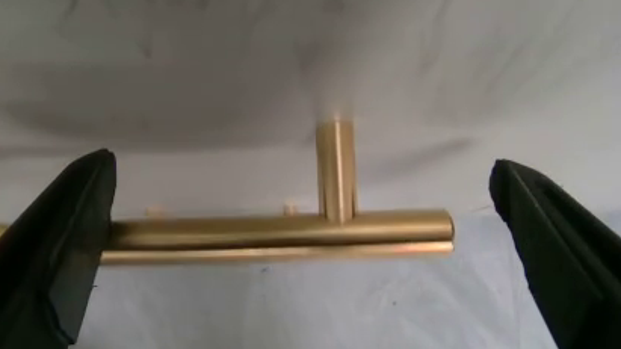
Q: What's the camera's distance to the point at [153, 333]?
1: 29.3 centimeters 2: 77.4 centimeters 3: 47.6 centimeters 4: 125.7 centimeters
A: 3
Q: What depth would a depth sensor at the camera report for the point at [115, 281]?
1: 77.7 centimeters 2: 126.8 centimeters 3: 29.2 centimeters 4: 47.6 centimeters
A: 4
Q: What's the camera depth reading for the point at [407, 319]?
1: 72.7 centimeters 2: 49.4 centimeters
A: 2
